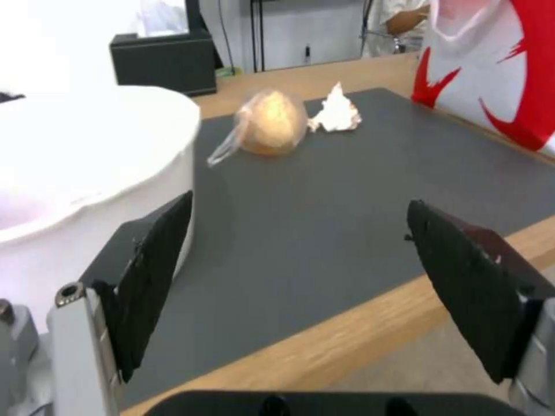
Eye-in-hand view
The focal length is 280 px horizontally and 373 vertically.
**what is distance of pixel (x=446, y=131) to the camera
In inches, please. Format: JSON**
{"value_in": 18}

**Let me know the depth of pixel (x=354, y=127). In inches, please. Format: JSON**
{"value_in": 18}

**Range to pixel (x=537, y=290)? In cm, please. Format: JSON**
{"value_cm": 7}

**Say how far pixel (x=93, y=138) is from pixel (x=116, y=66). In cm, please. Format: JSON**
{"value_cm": 31}

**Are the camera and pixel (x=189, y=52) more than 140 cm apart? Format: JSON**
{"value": false}

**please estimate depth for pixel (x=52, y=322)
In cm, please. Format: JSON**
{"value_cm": 7}

